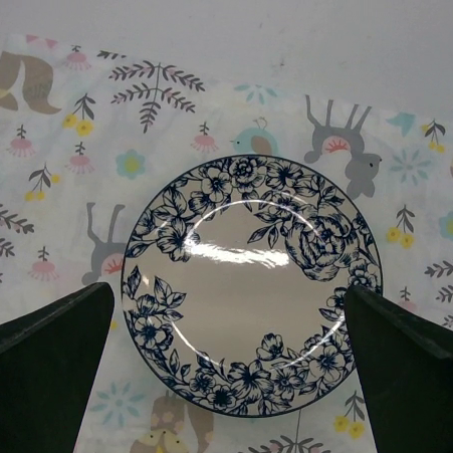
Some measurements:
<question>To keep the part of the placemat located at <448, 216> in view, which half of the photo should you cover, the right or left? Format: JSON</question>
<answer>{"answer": "left"}</answer>
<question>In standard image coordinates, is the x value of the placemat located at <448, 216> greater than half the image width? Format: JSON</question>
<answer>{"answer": "yes"}</answer>
